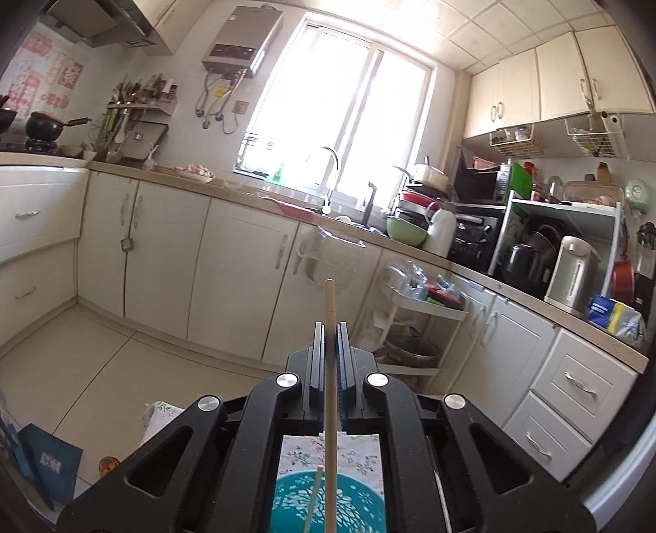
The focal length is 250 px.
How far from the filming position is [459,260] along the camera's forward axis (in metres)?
1.246

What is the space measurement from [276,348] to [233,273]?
39.3 centimetres

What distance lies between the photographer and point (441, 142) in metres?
1.524

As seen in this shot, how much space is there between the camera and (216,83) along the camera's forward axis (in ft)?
3.846

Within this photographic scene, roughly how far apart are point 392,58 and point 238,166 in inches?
56.80

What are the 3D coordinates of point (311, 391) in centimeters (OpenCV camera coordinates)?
(-0.5, 4.2, 7.7)

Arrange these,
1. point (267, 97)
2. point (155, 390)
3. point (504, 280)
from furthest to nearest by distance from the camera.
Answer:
point (267, 97) > point (504, 280) > point (155, 390)

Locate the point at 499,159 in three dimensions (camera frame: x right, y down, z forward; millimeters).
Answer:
(1184, -733, 1312)

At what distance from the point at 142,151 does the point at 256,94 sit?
783 mm

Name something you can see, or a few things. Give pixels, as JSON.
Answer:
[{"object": "held chopstick", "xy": [330, 369]}]

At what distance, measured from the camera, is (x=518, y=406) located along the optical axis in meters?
0.546

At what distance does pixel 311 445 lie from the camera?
0.361 meters

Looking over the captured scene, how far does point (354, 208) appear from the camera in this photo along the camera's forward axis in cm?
158.2

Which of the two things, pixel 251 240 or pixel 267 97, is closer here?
pixel 251 240

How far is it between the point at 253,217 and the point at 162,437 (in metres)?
0.961

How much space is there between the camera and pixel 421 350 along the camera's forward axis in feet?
3.070

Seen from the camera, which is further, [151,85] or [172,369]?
[151,85]

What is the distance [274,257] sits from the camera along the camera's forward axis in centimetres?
99.4
